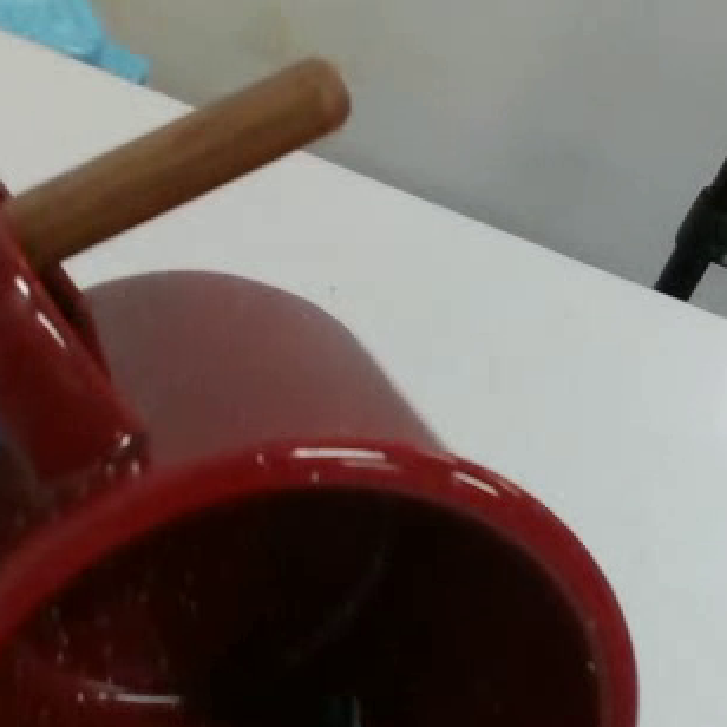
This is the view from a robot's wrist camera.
object length the peg (m): 0.044
distance from camera to the peg (m): 0.175
